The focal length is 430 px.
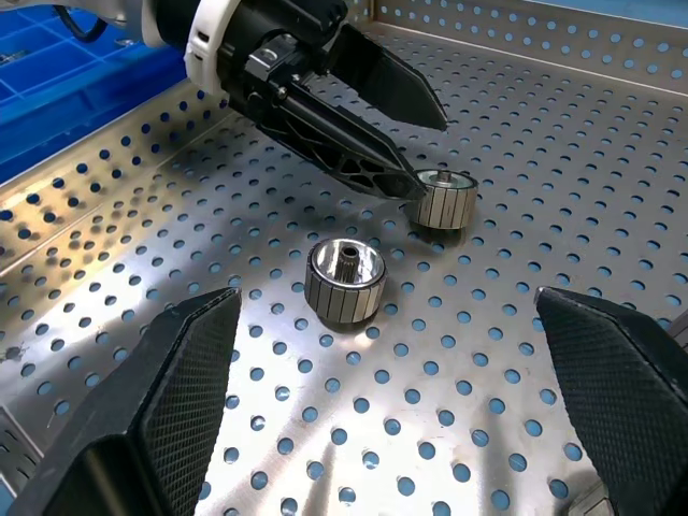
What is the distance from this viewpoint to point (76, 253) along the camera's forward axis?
0.237 metres

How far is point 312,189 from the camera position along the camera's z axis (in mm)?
258

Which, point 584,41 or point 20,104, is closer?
point 20,104

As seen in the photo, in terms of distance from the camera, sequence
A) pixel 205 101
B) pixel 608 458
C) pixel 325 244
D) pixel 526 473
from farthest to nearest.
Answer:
1. pixel 205 101
2. pixel 325 244
3. pixel 526 473
4. pixel 608 458

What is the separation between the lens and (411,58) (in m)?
0.361

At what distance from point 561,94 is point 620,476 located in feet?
0.994

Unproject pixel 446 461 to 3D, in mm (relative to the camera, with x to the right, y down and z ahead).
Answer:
(40, 76, 156)

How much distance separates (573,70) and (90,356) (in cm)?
37.8

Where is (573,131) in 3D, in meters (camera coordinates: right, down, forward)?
(0.153, -0.083, 0.275)

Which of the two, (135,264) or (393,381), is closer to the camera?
(393,381)

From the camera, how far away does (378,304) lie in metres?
0.202

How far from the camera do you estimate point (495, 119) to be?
29.0 cm

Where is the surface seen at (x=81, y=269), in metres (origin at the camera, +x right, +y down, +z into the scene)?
(-0.141, 0.006, 0.229)

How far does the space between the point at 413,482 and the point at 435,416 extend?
0.085 ft

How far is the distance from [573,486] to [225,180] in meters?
0.237

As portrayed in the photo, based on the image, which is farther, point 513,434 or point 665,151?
point 665,151

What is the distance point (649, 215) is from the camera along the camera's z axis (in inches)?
8.85

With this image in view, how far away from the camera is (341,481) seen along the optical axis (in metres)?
0.154

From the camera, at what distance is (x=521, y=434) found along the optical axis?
160 millimetres

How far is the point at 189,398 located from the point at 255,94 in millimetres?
137

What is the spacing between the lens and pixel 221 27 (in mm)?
168

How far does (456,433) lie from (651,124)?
0.249 m

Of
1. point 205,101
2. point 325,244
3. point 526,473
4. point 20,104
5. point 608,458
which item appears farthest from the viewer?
point 205,101
